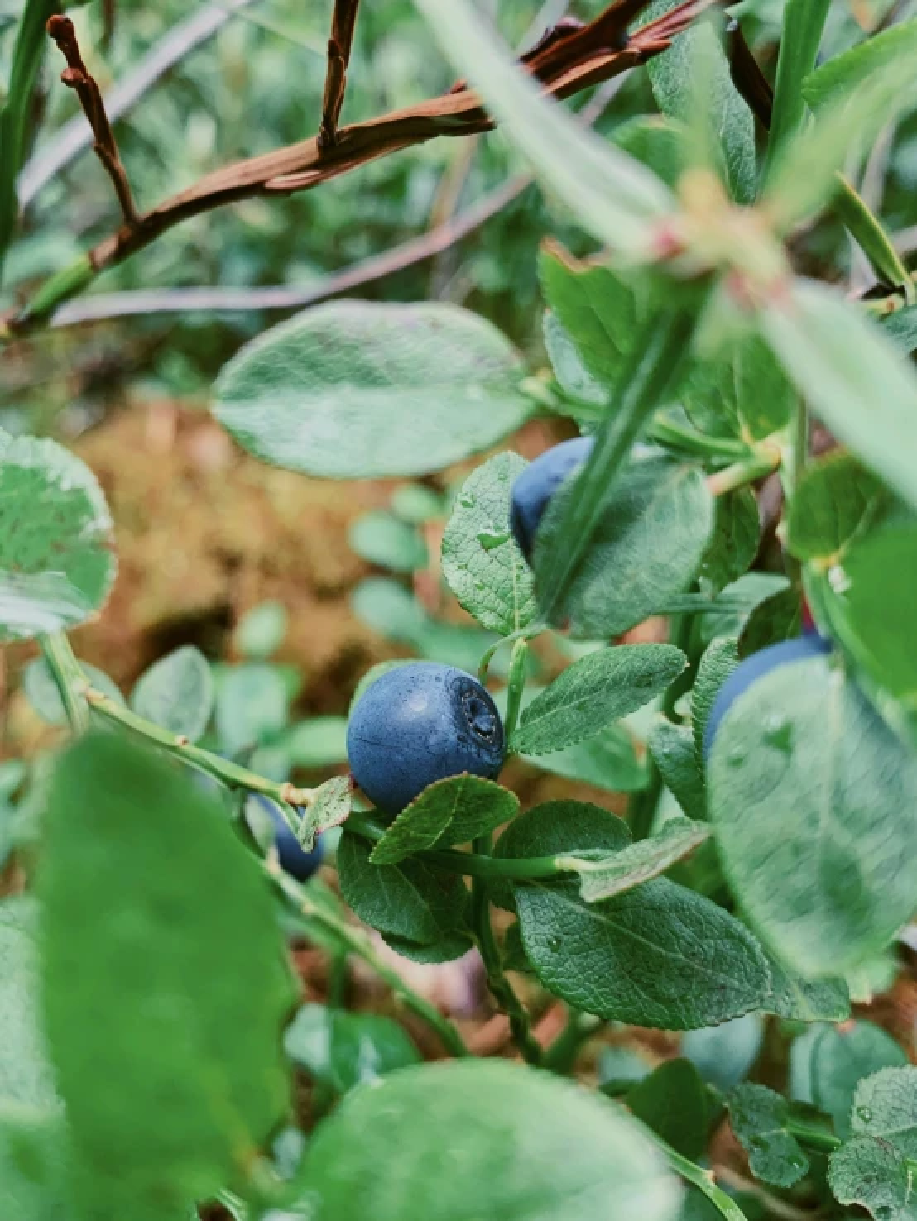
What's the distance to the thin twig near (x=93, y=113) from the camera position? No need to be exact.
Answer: 10 cm.
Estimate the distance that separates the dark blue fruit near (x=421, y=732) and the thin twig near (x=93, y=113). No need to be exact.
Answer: 5 cm.
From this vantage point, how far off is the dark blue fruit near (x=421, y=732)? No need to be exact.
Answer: 8 cm.
